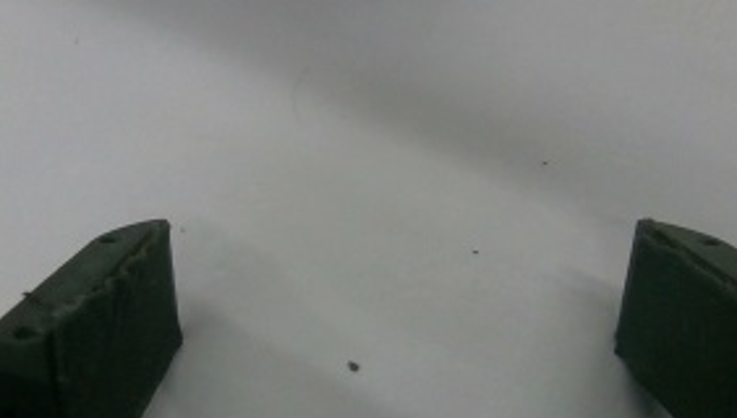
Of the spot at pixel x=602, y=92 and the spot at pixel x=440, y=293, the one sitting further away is the spot at pixel x=602, y=92.
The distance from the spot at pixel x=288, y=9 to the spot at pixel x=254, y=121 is 35mm.
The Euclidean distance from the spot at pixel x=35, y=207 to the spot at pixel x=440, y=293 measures 83mm.
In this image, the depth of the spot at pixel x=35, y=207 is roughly 112mm.
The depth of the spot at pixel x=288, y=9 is 140mm.
